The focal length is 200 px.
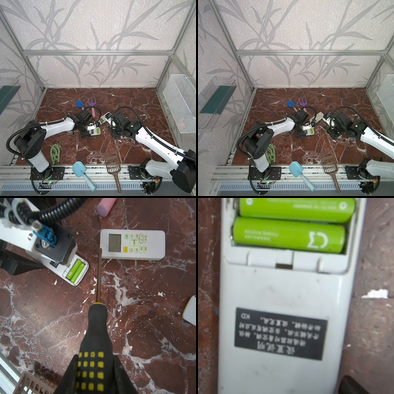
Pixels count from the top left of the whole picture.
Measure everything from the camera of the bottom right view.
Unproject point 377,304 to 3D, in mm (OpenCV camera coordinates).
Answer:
(35, 3, 104)

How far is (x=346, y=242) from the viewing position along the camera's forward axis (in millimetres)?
80

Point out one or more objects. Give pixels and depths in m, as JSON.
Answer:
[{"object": "remote control", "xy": [286, 294], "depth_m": 0.081}]

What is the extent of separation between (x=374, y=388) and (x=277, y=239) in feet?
0.28

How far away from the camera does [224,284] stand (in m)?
0.08

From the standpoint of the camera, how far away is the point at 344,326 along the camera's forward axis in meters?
0.09

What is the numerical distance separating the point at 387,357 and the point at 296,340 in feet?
0.16

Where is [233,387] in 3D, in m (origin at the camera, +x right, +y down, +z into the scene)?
(-0.029, 0.039, 0.093)

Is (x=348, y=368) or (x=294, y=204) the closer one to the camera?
(x=294, y=204)

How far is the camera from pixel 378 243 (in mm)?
95

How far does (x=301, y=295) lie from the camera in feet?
0.27

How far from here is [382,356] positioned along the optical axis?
4.38 inches

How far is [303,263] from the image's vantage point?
7.9 cm

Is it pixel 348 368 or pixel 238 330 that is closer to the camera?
pixel 238 330

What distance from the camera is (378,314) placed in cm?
10.5

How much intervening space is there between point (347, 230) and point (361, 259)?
0.02 meters

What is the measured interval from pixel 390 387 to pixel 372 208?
81 millimetres
